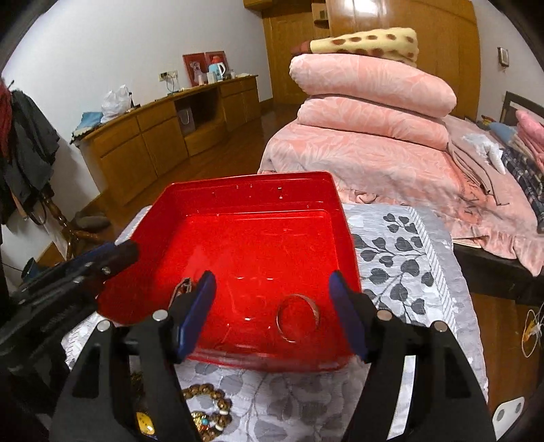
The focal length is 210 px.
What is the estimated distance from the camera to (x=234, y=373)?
0.154 meters

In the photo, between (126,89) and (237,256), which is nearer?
(237,256)

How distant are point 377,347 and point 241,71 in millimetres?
3374

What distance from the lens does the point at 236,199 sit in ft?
1.006

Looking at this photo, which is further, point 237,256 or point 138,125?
point 138,125

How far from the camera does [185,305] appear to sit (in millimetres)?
80

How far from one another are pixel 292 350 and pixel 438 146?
32.33 inches

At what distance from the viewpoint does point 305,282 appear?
0.738ft

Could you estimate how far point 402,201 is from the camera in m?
0.549

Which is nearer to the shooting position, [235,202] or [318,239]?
[318,239]

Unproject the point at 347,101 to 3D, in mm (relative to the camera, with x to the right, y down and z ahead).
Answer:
(269, -439, 630)

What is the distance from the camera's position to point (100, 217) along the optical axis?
46.55 inches

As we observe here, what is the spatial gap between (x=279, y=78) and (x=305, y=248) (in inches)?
150.96

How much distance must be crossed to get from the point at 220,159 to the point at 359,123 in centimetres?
127.3

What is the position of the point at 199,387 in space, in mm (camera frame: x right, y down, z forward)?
(-67, 149, 137)

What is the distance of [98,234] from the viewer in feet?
3.655

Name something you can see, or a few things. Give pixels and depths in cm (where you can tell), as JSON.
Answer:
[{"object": "cloth", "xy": [401, 258], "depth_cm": 22.5}, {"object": "red plastic tray", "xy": [251, 180], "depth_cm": 28.5}, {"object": "watch", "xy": [182, 287], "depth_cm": 22.2}, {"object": "silver bangle", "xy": [298, 318]}]

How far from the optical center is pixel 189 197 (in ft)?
1.017
